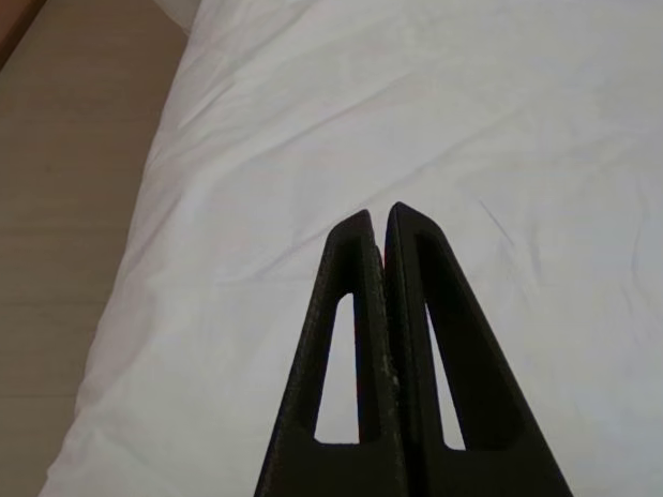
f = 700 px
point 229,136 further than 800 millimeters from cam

no

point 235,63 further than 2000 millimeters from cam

no

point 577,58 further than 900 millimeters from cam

no

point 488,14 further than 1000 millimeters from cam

no

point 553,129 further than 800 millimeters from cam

no

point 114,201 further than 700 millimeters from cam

yes

